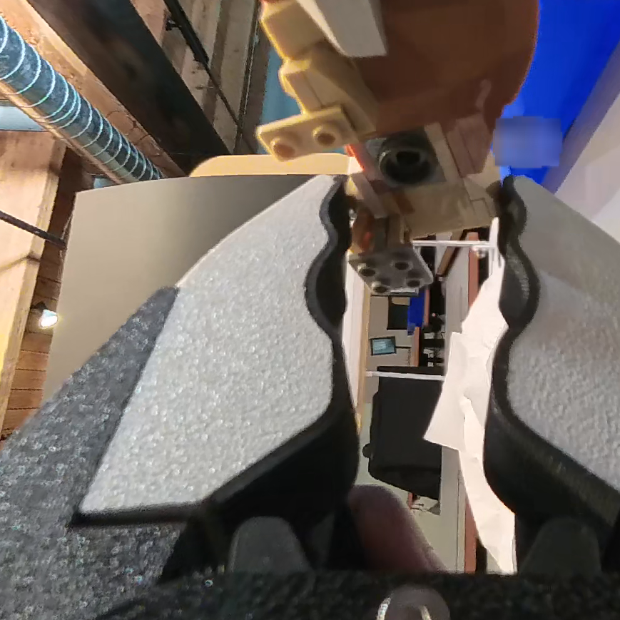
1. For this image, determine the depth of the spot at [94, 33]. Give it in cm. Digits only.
332
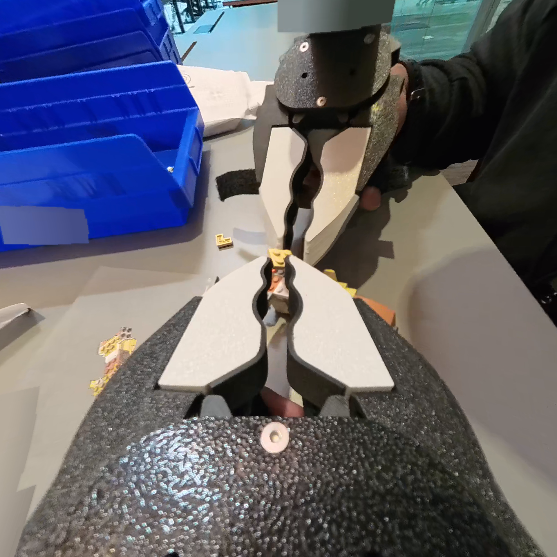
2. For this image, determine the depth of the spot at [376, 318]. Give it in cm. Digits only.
9
